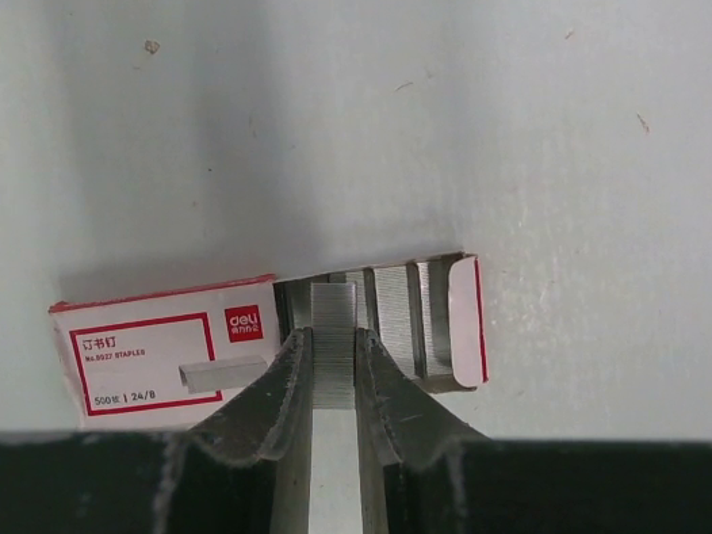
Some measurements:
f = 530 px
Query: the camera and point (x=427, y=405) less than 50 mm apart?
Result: no
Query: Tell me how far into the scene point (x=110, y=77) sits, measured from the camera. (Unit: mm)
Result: 151 mm
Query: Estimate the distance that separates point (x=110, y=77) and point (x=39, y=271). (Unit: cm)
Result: 6.2 cm
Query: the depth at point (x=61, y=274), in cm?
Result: 15.7 cm
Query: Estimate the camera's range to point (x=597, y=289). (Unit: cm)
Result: 15.6 cm
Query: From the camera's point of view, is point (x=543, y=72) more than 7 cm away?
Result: yes
